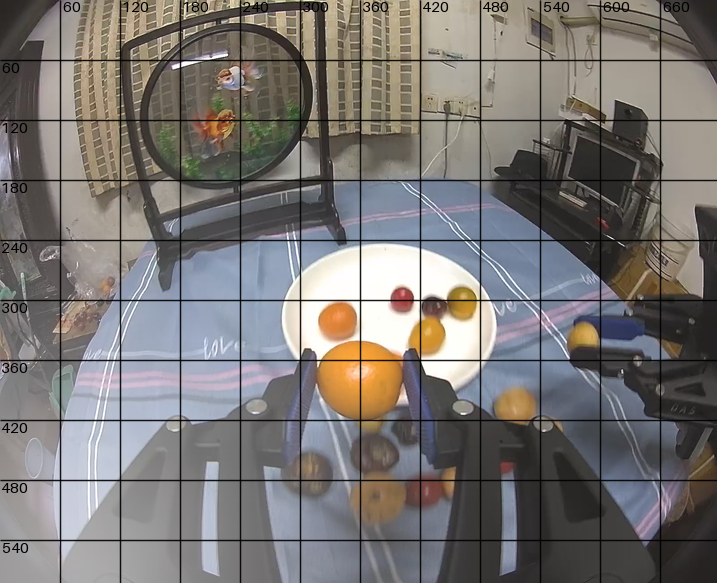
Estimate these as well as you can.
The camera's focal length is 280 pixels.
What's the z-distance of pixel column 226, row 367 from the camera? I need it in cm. 28.0cm
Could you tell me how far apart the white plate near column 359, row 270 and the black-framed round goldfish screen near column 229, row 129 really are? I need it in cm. 32.4cm
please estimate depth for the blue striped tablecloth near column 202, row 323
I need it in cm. 33.5cm
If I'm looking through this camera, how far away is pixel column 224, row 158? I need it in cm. 39.6cm
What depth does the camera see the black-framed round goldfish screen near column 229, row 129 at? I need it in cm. 37.1cm
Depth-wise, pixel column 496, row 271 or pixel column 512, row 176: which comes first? pixel column 496, row 271
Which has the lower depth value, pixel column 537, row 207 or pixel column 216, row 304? pixel column 216, row 304
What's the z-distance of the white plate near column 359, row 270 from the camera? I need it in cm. 40.4cm
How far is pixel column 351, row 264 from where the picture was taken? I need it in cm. 40.4cm
